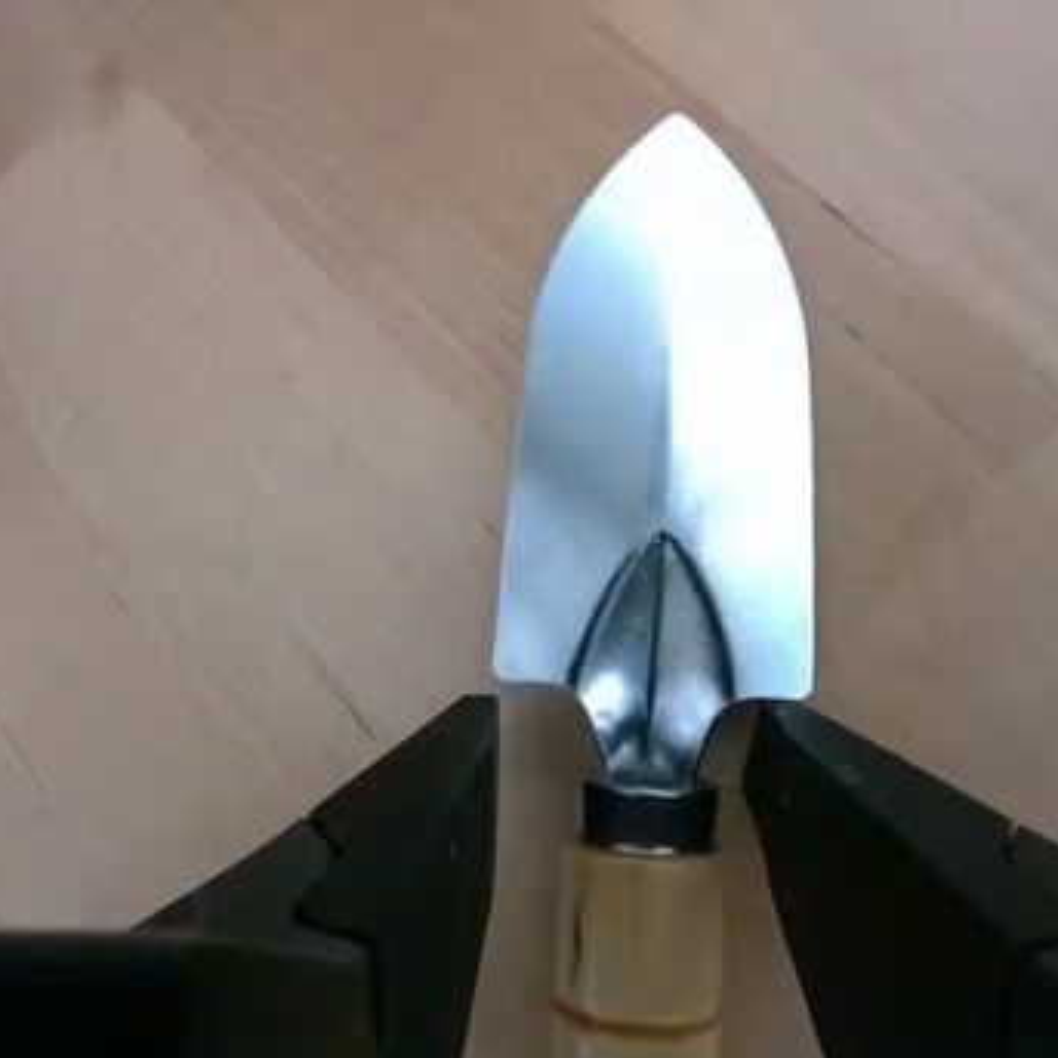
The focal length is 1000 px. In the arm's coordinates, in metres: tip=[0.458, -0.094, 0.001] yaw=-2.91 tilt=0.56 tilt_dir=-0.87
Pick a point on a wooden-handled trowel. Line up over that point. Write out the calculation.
Wooden-handled trowel: pixel (655, 587)
Spot straight below the gripper: (626, 739)
Gap right in the image ≈ 0.005 m
Gap up in the image ≈ 0.016 m
Image right, in the arm's axes = (cos(yaw), sin(yaw)) = (cos(-2.91), sin(-2.91)) = (-0.973, -0.230)
Image up, in the arm's axes = (-sin(yaw), cos(yaw)) = (0.230, -0.973)
Move = gap right × image right + gap up × image up = 0.005 × (-0.973, -0.230) + 0.016 × (0.230, -0.973) = (-0.001, -0.017) m
Goal = tip + move = (0.458, -0.094) + (-0.001, -0.017) = (0.457, -0.111) m
Distance to move = √((-0.001)² + (-0.017)²) = 0.017 m
Lined up already (within 0.02 m)? 0.017 < 0.02, so yes
